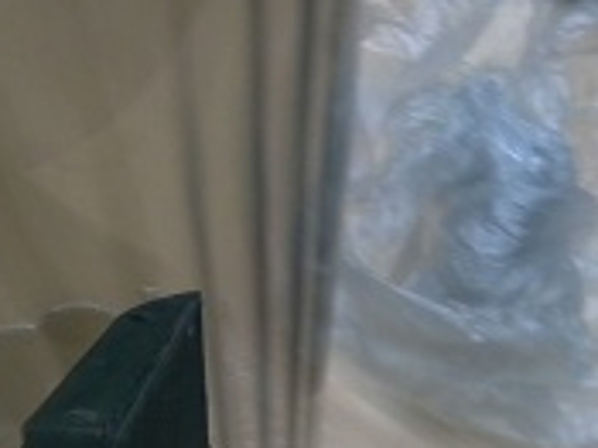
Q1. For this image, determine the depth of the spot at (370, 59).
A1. 33.7 cm from the camera.

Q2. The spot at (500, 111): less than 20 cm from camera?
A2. no

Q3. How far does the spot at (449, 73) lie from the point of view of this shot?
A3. The camera is 33.6 cm from the spot at (449, 73).

